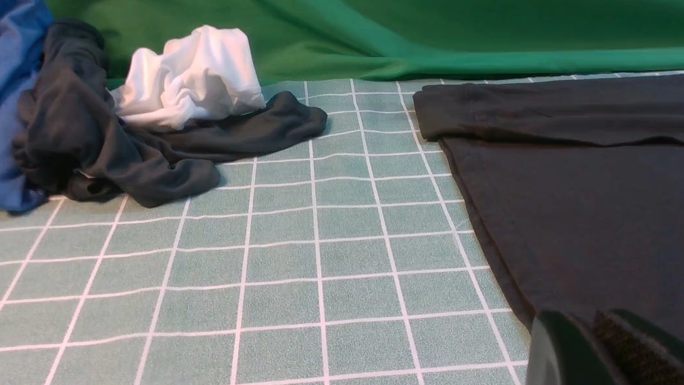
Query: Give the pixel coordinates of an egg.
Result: I can't spot any egg.
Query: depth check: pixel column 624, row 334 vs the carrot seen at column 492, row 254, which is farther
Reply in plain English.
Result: I can't tell, because I don't see any carrot.
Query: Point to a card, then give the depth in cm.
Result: I can't find the card in this picture.
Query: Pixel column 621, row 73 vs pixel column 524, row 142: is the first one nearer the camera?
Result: no
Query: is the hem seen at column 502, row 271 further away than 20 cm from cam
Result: yes
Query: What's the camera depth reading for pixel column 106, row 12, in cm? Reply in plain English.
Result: Seen from the camera, pixel column 106, row 12 lies at a depth of 60.1 cm.
